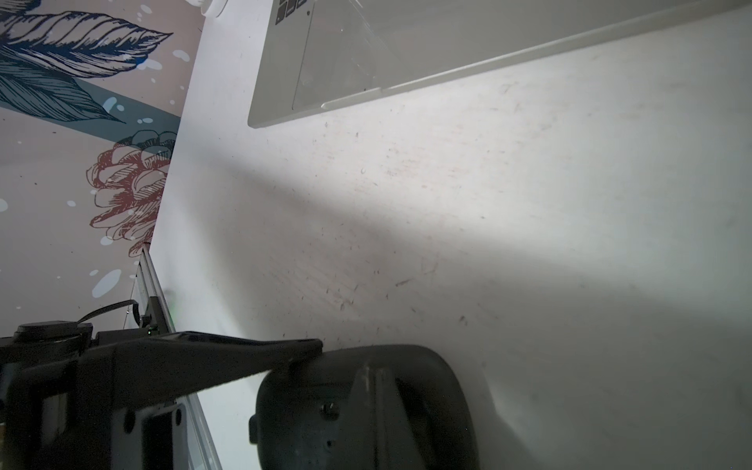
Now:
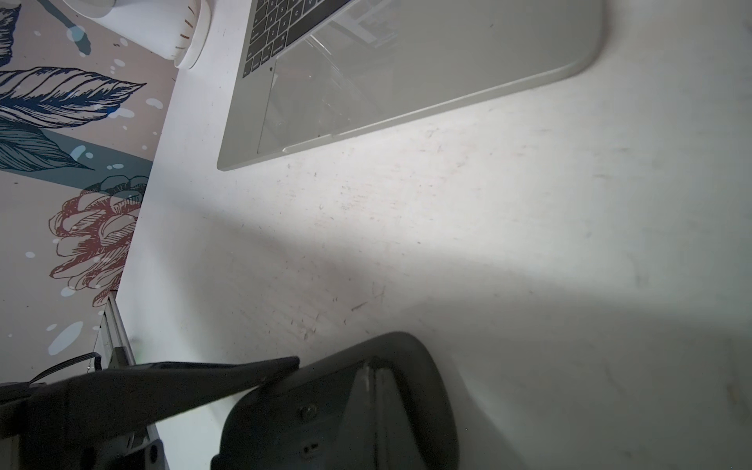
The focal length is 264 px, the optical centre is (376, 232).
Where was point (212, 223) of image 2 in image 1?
[242, 182]
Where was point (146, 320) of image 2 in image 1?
[178, 274]
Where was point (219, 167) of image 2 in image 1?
[249, 124]
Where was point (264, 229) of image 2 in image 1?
[298, 192]
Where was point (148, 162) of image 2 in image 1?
[176, 118]
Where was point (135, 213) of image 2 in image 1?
[165, 169]
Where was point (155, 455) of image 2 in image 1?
moved
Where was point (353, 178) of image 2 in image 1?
[403, 139]
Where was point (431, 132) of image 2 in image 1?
[506, 87]
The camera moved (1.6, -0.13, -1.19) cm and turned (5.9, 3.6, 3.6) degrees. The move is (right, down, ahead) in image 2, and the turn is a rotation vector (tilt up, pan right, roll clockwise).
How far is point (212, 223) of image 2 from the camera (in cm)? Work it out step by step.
Match in image 1: (242, 182)
Lens distortion: small
With the camera's turn undone = (242, 182) rotated by (-5.9, -3.6, -3.6) degrees = (220, 218)
Disparity in x = 220 − 212 = 8 px, too small to triangulate
Estimated depth ≈ 27.4 cm
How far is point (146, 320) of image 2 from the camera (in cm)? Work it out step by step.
Match in image 1: (178, 274)
Lens distortion: small
With the camera's turn undone = (178, 274) rotated by (-5.9, -3.6, -3.6) degrees = (149, 319)
Disparity in x = 149 − 146 = 3 px, too small to triangulate
Estimated depth ≈ 35.8 cm
